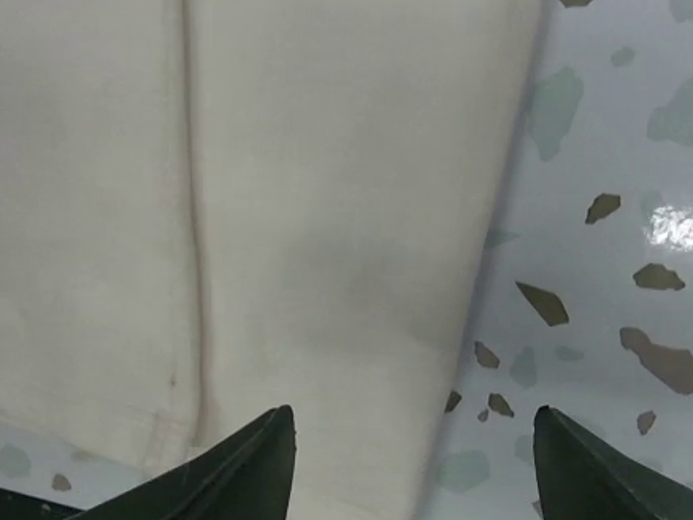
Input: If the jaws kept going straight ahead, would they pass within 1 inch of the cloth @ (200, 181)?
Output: No.
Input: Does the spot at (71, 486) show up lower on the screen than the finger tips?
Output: Yes.
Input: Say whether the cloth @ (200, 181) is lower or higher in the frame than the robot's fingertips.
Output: In the frame, the cloth @ (200, 181) appears higher than the robot's fingertips.
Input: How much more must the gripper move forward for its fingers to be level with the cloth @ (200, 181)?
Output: The cloth @ (200, 181): 7.4 centimetres.
